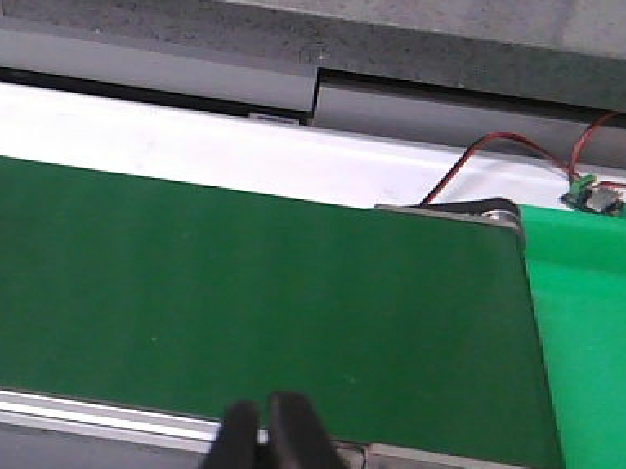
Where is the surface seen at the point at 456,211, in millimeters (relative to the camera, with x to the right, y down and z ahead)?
(77, -12, 436)

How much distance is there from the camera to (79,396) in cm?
30.7

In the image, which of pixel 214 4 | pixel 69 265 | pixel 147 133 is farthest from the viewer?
pixel 147 133

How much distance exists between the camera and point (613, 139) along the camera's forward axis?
553 millimetres

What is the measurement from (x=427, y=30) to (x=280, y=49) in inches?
3.67

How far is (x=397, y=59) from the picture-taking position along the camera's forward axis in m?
0.52

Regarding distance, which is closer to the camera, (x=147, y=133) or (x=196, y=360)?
(x=196, y=360)

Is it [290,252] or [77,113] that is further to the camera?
[77,113]

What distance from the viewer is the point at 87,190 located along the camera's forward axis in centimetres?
39.4

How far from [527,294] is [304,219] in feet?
0.36

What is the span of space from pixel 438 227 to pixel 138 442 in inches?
7.28

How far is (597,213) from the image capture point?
1.672 ft

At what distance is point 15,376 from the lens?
308 mm

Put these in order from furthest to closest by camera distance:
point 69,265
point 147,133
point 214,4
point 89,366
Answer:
1. point 147,133
2. point 214,4
3. point 69,265
4. point 89,366

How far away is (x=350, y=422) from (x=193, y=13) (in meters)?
0.30

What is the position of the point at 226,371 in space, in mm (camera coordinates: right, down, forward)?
(-35, 56, 325)

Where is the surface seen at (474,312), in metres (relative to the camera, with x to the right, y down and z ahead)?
(0.073, 0.035, 0.365)

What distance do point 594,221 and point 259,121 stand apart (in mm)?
229

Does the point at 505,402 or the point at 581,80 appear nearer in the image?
the point at 505,402

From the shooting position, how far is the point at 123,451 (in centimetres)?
32.2

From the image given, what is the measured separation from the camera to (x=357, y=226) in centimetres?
40.0

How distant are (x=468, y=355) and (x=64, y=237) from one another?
0.19 m

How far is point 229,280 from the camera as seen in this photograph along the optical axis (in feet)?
1.19
